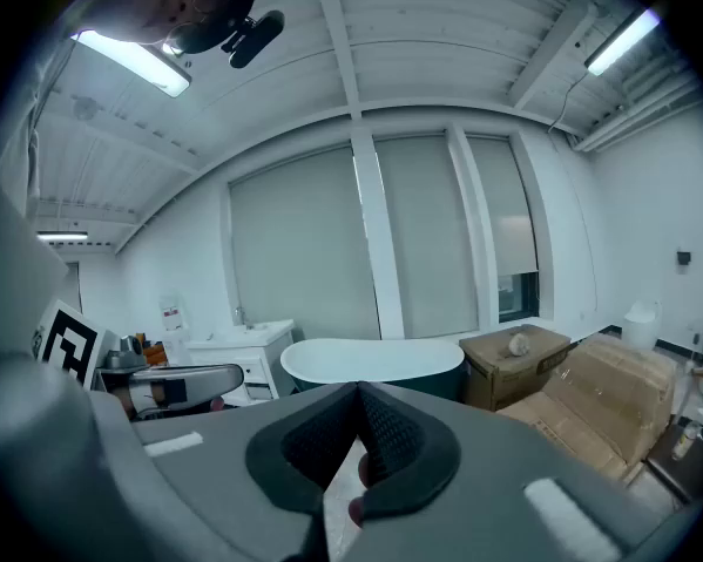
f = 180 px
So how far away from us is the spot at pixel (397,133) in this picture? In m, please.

1.58

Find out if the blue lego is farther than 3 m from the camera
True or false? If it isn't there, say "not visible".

not visible

